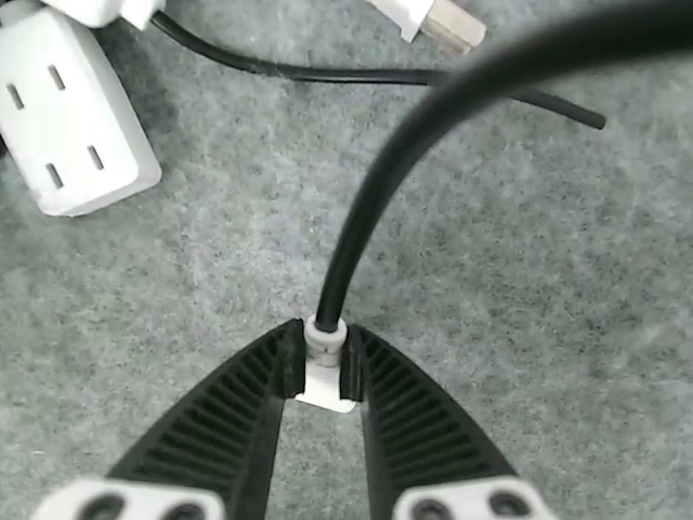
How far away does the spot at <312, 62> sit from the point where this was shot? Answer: approximately 5.7 in
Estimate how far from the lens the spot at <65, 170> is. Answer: approximately 5.0 in
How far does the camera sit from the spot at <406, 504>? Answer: approximately 2.9 in
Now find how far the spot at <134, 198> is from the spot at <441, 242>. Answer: approximately 3.8 in
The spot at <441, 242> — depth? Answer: approximately 6.2 in
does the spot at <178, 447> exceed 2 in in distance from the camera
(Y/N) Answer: Y
